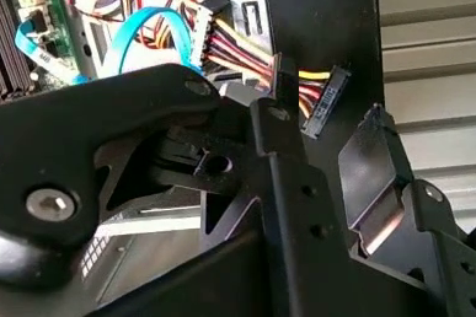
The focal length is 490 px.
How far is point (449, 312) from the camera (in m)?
0.082
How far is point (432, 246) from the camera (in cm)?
9.8
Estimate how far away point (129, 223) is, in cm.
21.9
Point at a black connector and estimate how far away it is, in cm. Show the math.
Location: (320, 96)
Endpoints: (309, 135), (343, 69)
Size in the image = √((343 - 309)² + (135 - 69)²) = 74 px
Real size ≈ 2.4 cm
Depth = focal length · real size / size in the image = 490 · 2.4 / 74 = 15.9 cm
